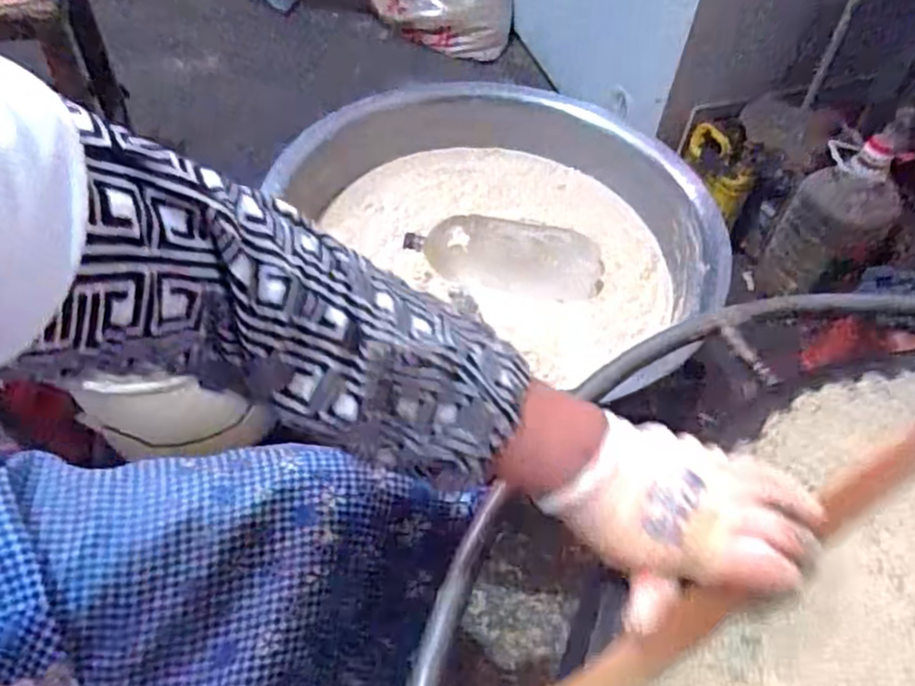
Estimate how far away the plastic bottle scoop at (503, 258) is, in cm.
89.3
